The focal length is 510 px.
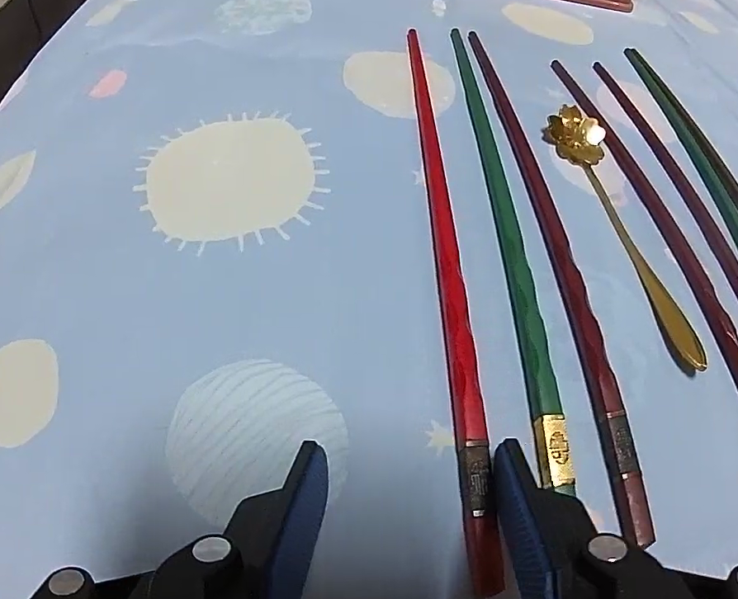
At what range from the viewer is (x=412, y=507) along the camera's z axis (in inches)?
4.66

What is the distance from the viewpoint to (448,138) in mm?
188

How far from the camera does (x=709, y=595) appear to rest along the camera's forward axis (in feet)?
0.199

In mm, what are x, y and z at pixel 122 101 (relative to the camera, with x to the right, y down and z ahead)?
(-109, -87, 191)

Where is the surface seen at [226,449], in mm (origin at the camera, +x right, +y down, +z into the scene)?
(-37, 38, 124)

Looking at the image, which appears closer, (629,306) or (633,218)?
(629,306)

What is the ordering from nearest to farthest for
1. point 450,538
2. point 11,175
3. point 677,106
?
point 450,538 → point 11,175 → point 677,106

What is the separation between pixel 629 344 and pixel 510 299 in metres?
0.042

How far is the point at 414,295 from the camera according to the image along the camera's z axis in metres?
0.151

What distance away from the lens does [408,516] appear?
0.384ft

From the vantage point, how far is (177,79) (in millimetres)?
200

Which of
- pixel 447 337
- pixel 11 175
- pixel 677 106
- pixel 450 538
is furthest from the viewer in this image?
pixel 677 106

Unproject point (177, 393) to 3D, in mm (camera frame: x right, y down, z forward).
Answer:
(-53, 25, 131)

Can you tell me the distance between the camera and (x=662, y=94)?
8.80 inches

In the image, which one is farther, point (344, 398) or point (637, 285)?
point (637, 285)

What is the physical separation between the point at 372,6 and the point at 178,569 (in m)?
0.269

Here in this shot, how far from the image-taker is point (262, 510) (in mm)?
89

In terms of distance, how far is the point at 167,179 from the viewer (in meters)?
0.170

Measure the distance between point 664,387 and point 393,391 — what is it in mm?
85

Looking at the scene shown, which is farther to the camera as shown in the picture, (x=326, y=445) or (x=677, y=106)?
(x=677, y=106)

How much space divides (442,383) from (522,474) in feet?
0.136

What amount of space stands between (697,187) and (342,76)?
0.539ft

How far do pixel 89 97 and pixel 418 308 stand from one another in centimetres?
17.7
